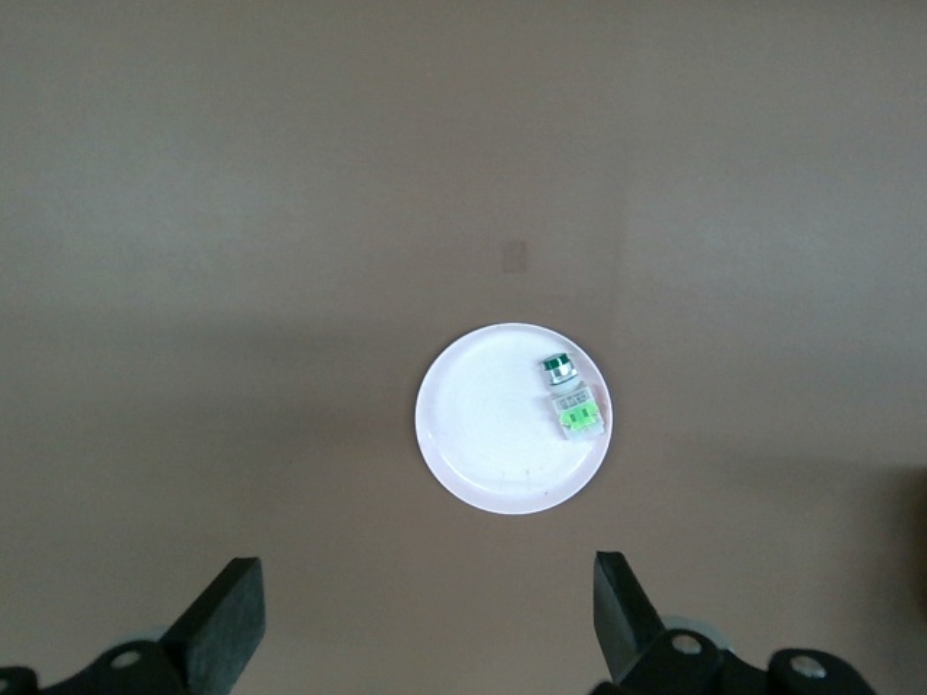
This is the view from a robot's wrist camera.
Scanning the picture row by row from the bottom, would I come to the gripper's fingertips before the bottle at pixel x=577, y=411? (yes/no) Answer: yes
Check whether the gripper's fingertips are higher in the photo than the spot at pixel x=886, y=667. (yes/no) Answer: yes
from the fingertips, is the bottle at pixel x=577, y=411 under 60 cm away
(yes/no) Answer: yes
